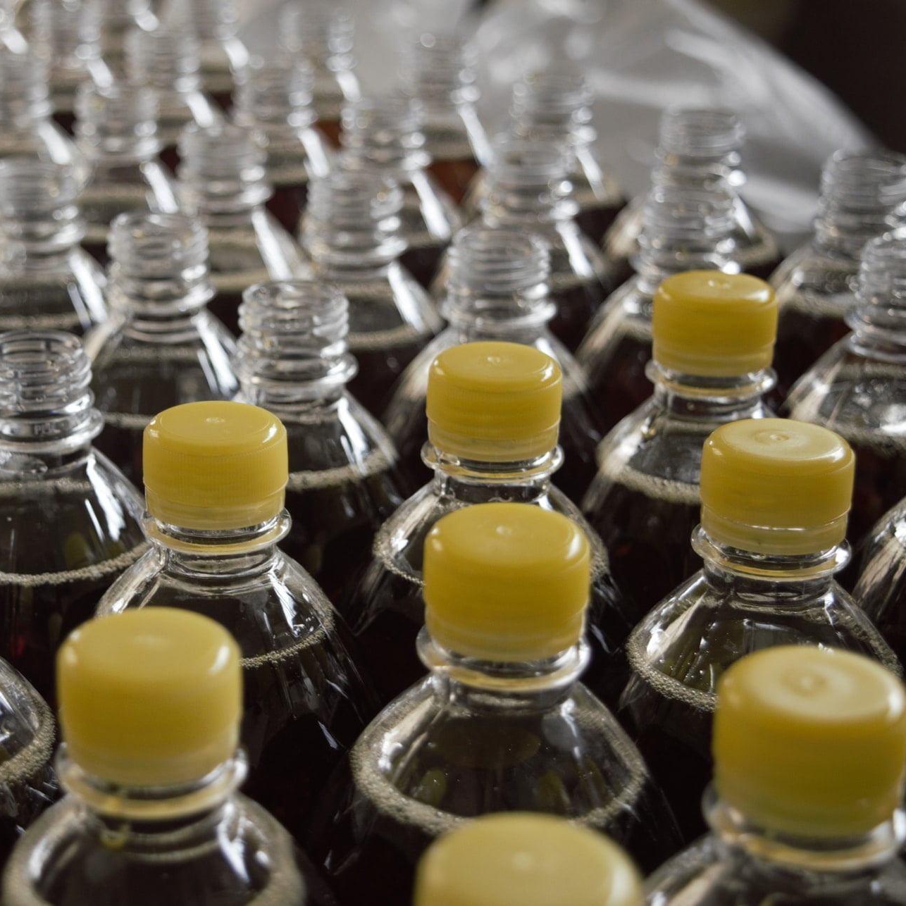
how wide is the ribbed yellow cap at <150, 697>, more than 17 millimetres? Yes
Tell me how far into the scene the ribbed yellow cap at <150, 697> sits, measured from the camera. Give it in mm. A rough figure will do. 386
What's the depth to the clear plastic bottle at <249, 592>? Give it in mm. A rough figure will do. 482
